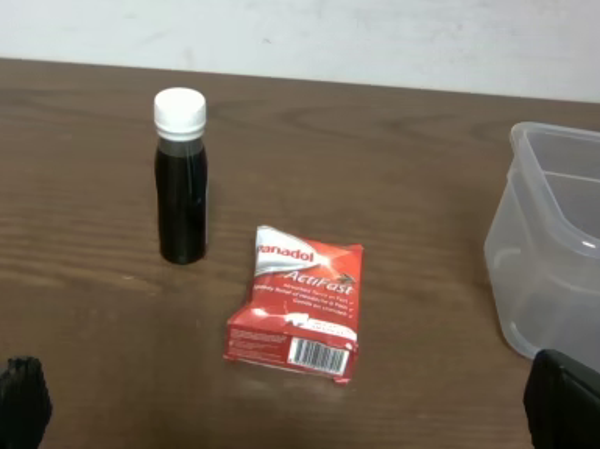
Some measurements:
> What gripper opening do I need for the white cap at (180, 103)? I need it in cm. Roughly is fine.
Something like 3 cm.
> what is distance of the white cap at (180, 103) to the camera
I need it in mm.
Close to 289 mm.
